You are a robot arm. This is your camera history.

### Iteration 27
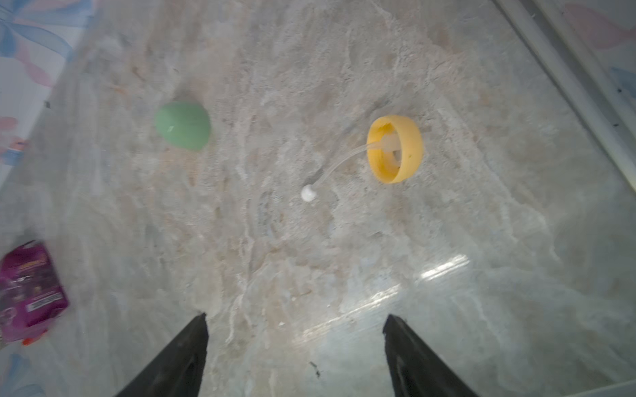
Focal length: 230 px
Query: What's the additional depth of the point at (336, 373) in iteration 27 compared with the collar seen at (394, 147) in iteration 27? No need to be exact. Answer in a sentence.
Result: The point at (336, 373) in iteration 27 is more remote from the camera than the collar seen at (394, 147) in iteration 27 by 7 centimetres.
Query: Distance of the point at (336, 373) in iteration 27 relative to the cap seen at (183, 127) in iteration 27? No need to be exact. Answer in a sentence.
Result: A string stretched from the cap seen at (183, 127) in iteration 27 to the point at (336, 373) in iteration 27 would measure 36 centimetres.

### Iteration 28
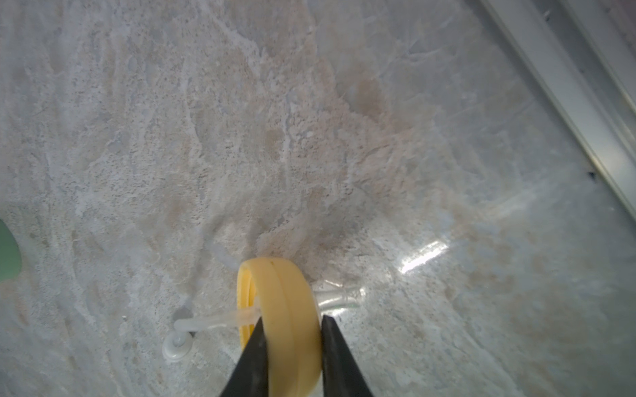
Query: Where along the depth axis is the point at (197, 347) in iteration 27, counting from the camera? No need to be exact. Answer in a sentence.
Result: The scene depth at the point at (197, 347) in iteration 27 is 8 centimetres.

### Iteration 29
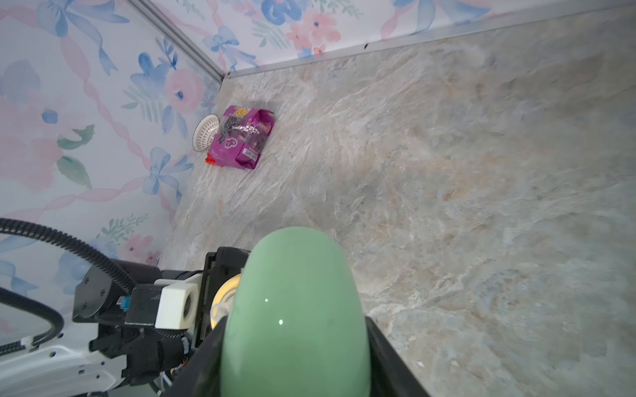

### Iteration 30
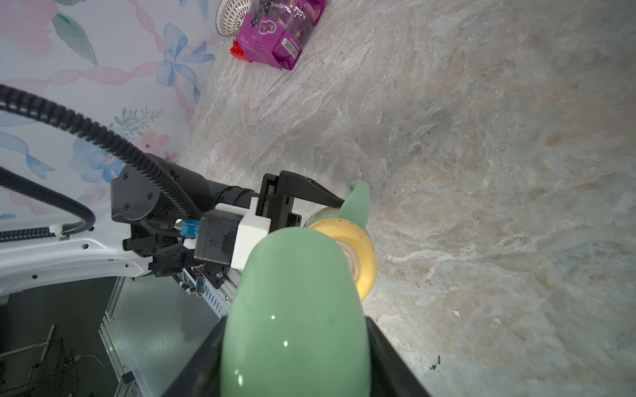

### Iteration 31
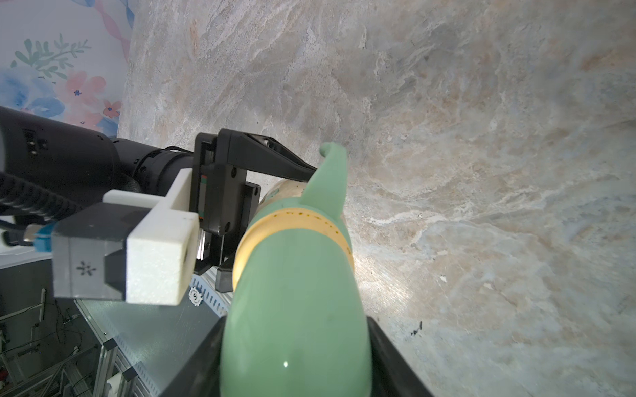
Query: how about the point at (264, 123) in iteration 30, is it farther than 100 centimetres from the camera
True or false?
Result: False

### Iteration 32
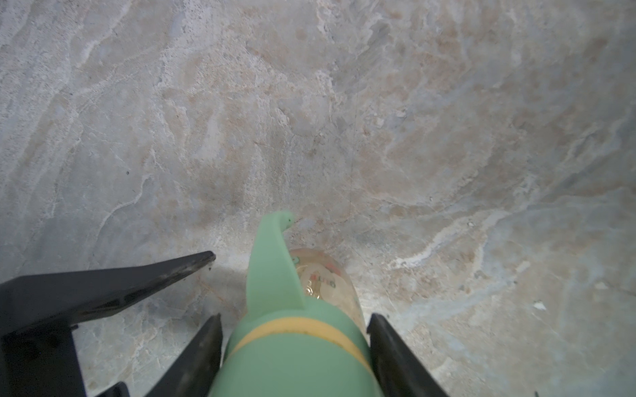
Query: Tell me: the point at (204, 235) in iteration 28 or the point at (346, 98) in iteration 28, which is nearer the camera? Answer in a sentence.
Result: In the comparison between the point at (204, 235) in iteration 28 and the point at (346, 98) in iteration 28, the closer to the camera is the point at (346, 98) in iteration 28.
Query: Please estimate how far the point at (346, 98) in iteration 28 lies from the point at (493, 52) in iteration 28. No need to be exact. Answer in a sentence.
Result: The actual distance between the point at (346, 98) in iteration 28 and the point at (493, 52) in iteration 28 is close to 6 centimetres.
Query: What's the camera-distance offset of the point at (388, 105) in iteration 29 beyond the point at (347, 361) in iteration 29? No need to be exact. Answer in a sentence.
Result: Measured from the camera, the point at (388, 105) in iteration 29 sits behind the point at (347, 361) in iteration 29 by 40 centimetres.
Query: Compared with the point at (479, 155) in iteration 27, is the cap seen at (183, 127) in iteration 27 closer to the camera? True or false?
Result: False
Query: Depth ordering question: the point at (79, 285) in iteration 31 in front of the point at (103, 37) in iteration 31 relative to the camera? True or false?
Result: True
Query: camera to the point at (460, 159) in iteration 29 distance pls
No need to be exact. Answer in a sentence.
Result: Relative to the camera, the point at (460, 159) in iteration 29 sits at a depth of 38 centimetres.
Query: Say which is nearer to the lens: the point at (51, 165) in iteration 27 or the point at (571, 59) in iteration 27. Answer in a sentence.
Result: Between the point at (571, 59) in iteration 27 and the point at (51, 165) in iteration 27, the nearer to the camera turns out to be the point at (571, 59) in iteration 27.
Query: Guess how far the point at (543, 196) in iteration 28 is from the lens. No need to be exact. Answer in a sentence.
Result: The point at (543, 196) in iteration 28 has a depth from the camera of 10 centimetres.
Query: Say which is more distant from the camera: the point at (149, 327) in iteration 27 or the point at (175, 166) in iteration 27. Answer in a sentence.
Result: For the point at (149, 327) in iteration 27 versus the point at (175, 166) in iteration 27, the deeper object is the point at (149, 327) in iteration 27.
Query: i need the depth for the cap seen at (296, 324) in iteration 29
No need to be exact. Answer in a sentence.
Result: Along the camera's viewing axis, the cap seen at (296, 324) in iteration 29 is 7 centimetres out.
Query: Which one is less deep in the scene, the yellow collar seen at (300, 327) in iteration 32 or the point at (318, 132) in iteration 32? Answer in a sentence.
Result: In the comparison between the yellow collar seen at (300, 327) in iteration 32 and the point at (318, 132) in iteration 32, the closer to the camera is the yellow collar seen at (300, 327) in iteration 32.
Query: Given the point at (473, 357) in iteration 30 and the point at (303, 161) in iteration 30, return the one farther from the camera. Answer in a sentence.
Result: Comparing the point at (473, 357) in iteration 30 with the point at (303, 161) in iteration 30, the object at greater depth is the point at (303, 161) in iteration 30.
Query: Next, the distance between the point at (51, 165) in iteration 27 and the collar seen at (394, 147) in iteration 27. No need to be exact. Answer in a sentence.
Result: As the crow flies, the point at (51, 165) in iteration 27 to the collar seen at (394, 147) in iteration 27 is 62 centimetres.
